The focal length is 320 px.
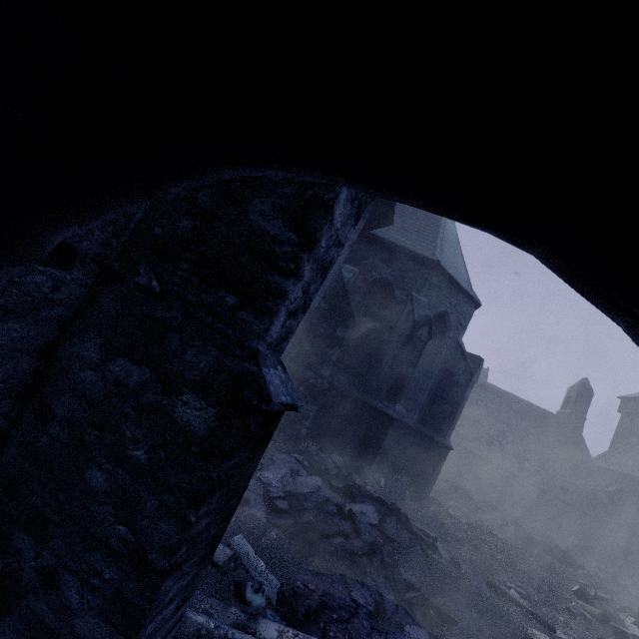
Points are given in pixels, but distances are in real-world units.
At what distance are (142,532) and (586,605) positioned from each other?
11.6m

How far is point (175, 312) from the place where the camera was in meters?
1.88

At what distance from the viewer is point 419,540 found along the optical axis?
20.6 feet

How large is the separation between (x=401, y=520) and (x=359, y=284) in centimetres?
720

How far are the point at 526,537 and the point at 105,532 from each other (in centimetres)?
1909

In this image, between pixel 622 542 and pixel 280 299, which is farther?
pixel 622 542

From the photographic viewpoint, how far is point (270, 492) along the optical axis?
177 inches

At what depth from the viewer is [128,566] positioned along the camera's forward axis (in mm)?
1567

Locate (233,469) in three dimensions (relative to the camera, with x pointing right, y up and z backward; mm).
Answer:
(-481, -837, -1780)

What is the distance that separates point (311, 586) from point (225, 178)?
12.6 feet

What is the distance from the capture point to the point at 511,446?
2316 cm

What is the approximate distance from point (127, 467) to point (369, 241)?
10772mm

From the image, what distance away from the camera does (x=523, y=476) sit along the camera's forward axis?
69.5 ft

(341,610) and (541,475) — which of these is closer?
(341,610)

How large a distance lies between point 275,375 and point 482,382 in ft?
103

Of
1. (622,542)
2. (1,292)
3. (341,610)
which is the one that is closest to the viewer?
(1,292)

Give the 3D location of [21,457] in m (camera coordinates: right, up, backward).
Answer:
(-1.67, -0.77, -1.79)

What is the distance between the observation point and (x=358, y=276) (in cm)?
1130

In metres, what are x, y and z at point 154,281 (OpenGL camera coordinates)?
(-1.01, 0.24, -1.95)

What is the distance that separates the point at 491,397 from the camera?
89.6 ft

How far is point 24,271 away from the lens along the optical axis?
1.65 meters

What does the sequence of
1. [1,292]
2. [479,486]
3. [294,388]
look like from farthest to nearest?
[479,486]
[294,388]
[1,292]

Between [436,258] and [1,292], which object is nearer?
[1,292]
